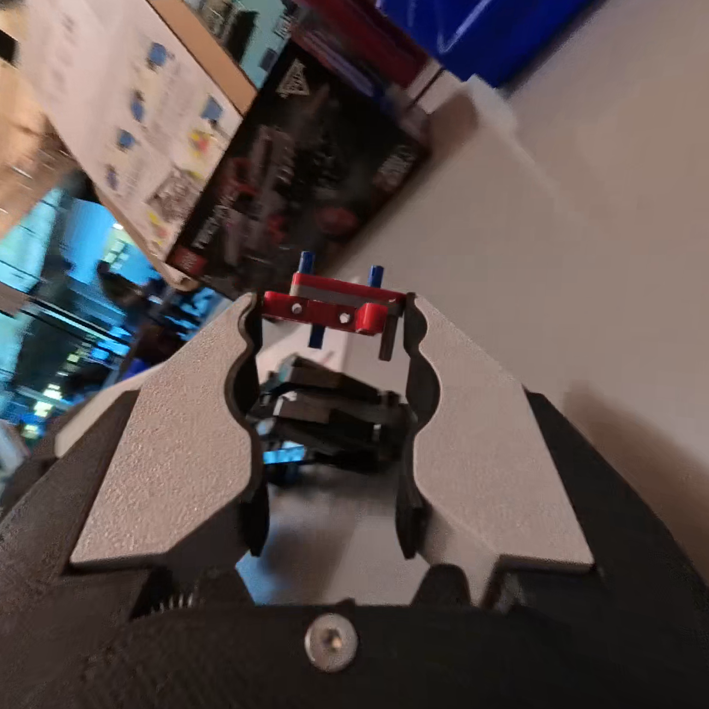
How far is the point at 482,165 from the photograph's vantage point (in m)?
0.282

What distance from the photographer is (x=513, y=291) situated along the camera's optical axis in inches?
7.97

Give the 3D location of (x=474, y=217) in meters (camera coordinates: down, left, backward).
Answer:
(-0.083, -0.071, -0.261)

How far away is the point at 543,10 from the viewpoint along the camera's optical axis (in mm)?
272

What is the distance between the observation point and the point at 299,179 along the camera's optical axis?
1.238ft

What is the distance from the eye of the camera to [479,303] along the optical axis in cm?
21.9

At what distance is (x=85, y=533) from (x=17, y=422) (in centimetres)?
614.0

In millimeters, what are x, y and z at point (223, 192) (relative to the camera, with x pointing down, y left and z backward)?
(-151, 121, -392)

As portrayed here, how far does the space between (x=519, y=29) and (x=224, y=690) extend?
359 mm

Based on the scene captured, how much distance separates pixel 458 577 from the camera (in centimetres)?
6.1

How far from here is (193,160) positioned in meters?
0.540

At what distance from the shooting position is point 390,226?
1.179ft

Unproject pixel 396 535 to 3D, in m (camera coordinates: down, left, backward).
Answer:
(0.074, -0.017, -0.189)

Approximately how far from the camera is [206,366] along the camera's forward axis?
97 mm
